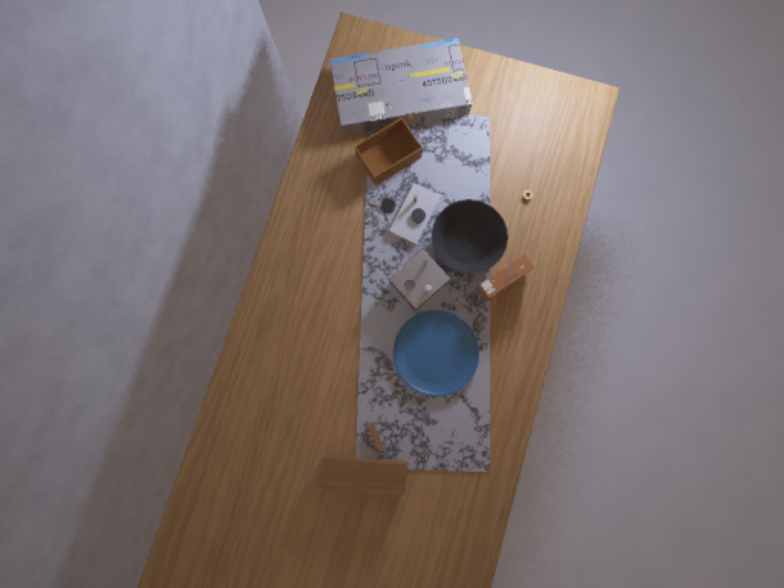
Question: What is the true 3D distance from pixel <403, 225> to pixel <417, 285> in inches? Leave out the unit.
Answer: 5

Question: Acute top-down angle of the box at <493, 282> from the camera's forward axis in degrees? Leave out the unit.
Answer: 60

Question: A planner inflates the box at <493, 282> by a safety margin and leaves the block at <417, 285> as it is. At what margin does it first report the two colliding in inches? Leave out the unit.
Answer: 2

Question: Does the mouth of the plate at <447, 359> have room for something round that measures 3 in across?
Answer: Yes.

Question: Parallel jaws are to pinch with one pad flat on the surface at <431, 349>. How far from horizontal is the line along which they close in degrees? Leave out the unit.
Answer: 90

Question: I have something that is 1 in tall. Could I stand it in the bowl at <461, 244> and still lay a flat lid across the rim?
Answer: Yes.

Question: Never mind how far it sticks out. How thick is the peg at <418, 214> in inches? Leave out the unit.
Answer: 1

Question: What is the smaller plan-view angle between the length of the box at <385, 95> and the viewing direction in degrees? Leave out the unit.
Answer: 84

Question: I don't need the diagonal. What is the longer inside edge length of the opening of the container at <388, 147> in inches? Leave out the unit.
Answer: 4

